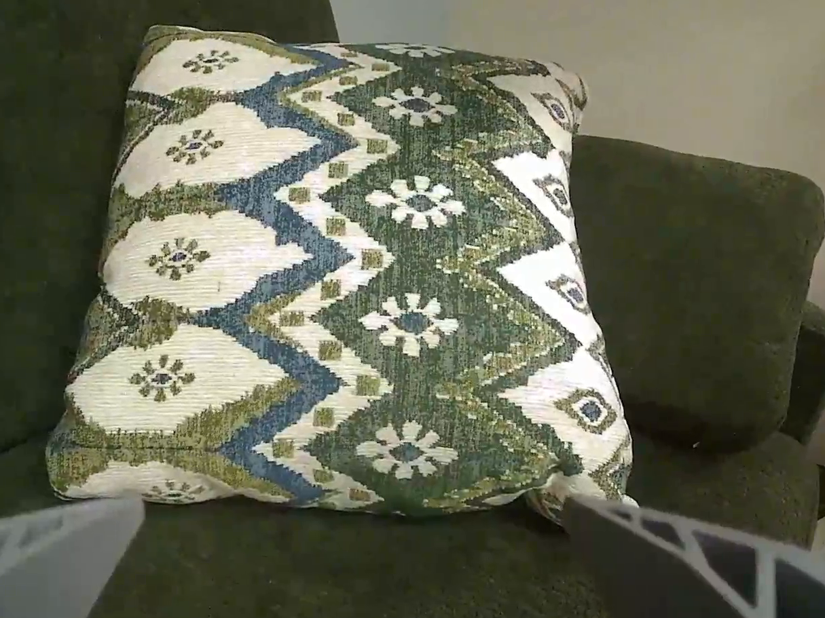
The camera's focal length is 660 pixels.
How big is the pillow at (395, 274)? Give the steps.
Physical span ≈ 33.6 cm
Opposite edges: (101, 260), (582, 284)
Apparent span = √((582 − 101)² + (284 − 260)²) = 482 px
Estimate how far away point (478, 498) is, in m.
0.427
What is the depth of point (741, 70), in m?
1.340
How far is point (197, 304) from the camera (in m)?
0.417
